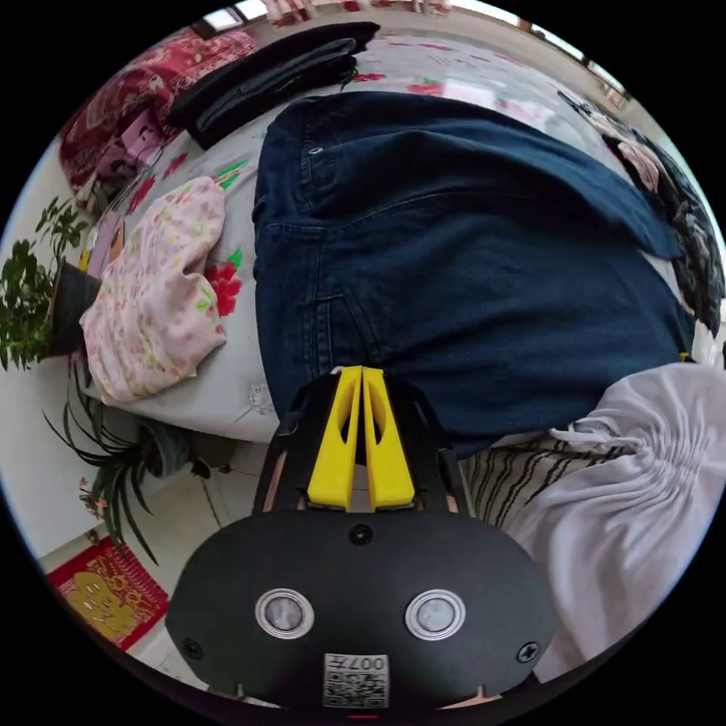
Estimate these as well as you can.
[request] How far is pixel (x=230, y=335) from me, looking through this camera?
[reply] That's 25.4cm.
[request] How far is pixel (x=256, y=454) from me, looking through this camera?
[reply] That's 134.9cm.
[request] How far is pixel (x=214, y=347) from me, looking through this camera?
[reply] That's 24.4cm.
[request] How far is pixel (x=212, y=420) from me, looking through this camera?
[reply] That's 27.2cm.
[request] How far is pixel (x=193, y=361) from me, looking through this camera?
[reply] That's 23.0cm.
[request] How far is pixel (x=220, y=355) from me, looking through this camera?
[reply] That's 25.4cm.
